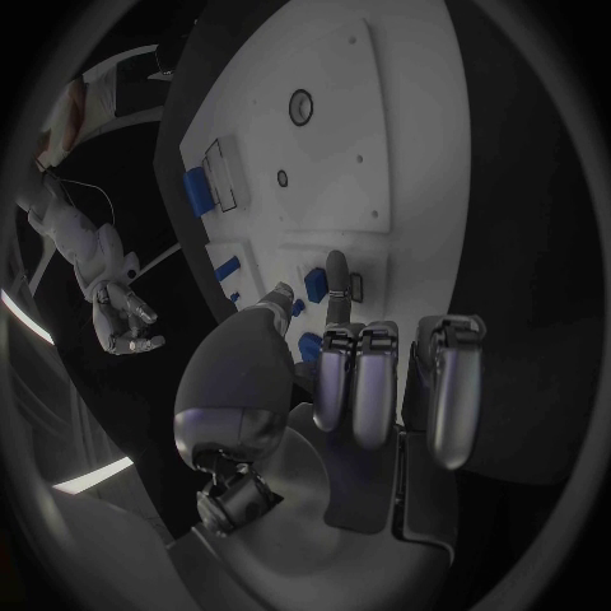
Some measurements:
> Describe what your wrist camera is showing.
Your metallic, multi-fingered hand is reaching over a white surface with raised panels and several blue pieces, while another robotic arm and hand is visible at the left.
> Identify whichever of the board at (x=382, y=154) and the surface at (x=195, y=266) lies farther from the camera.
the surface at (x=195, y=266)
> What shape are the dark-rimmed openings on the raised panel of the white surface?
They are round.
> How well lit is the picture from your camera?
The picture is quite dim, with dark edges and a few bright light strips at the lower left.
